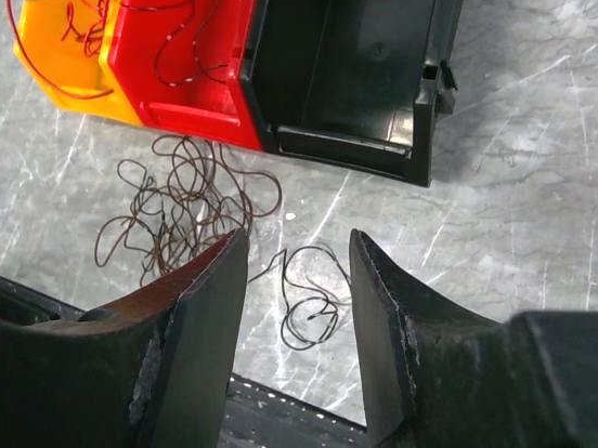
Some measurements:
Follow the gripper's pointing line: does it get within 2 inches of the black bin @ (349,80)?
Options: Yes | No
Answer: No
My fingers vs the yellow bin @ (60,58): how far apart, left to right?
Options: 9.1 inches right | 9.1 inches left
Answer: 9.1 inches left
Can you tell how far the yellow bin @ (60,58) is from the camera?
Options: 33.6 inches | 15.4 inches
Answer: 15.4 inches
What distance along the pointing axis separates the jaws from the black bin @ (349,80)?
Options: 4.2 inches | 7.1 inches
Answer: 7.1 inches
